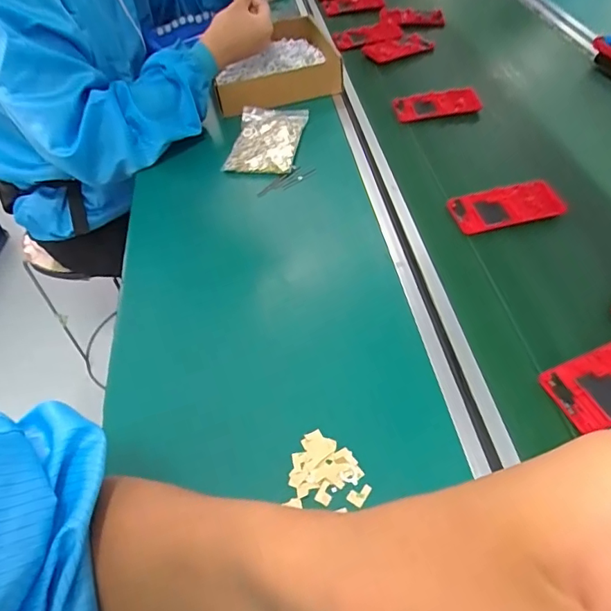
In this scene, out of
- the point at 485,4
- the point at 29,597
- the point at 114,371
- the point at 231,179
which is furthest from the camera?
the point at 485,4

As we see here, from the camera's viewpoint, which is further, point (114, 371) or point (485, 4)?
point (485, 4)

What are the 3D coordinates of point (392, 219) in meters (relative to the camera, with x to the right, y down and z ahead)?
(0.101, -0.099, 0.572)

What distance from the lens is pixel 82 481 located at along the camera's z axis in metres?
0.259

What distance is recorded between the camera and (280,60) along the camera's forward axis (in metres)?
0.816

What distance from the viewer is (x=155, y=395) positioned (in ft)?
2.619

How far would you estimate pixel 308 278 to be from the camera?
30.61 inches

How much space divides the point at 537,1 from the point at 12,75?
3.234 ft

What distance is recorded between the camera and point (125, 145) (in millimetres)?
686

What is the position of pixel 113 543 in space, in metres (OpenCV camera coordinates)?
(-0.094, 0.116, 0.241)

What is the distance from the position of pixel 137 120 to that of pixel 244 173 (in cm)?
15.9

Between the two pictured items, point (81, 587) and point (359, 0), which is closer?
point (81, 587)

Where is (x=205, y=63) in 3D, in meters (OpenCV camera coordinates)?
(-0.139, -0.336, 0.684)

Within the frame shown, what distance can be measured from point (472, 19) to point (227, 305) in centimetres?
80.4

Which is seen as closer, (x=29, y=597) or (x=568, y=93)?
(x=29, y=597)

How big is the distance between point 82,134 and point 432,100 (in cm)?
51.6

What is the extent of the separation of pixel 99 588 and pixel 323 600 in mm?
170

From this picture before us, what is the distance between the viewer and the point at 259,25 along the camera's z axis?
74.4 centimetres

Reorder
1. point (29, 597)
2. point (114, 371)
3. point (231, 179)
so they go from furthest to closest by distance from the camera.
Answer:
point (114, 371) > point (231, 179) > point (29, 597)

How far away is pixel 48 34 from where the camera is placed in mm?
627

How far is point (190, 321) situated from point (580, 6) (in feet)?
4.898

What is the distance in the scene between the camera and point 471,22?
40.88 inches

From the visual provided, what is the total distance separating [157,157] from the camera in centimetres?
70.9
